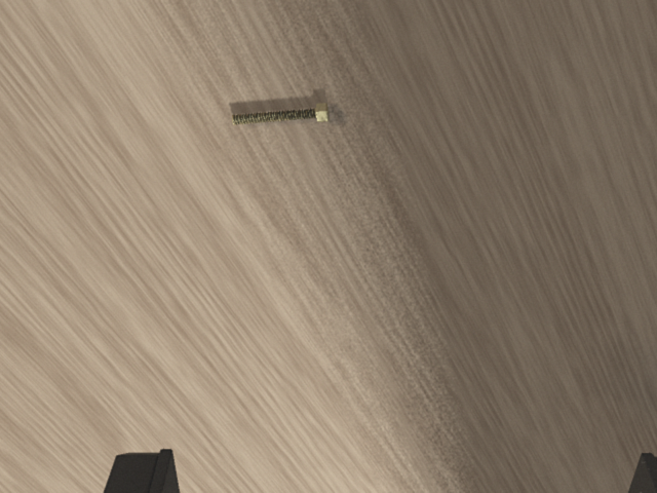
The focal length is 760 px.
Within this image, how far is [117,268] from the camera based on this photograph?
238mm

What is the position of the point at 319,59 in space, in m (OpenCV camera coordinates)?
(-0.002, -0.049, 0.199)

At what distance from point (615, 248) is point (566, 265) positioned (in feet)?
0.050

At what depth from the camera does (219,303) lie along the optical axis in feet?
0.802

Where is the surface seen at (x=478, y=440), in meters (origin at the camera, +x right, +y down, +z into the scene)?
(0.054, 0.070, 0.274)

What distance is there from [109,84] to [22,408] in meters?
0.132

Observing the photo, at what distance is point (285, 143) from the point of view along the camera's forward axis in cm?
21.2

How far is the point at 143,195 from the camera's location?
224 millimetres

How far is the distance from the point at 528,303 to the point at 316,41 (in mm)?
106

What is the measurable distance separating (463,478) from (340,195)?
0.130 m

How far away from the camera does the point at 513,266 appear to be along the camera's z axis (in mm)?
232

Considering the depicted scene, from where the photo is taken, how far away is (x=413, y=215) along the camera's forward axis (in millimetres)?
223

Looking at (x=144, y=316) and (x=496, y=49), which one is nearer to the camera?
(x=496, y=49)

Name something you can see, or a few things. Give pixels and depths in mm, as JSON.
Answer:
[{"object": "bolt", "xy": [284, 115], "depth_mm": 204}]

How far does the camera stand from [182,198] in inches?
8.80

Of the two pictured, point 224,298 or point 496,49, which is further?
point 224,298

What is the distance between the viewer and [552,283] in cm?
23.5
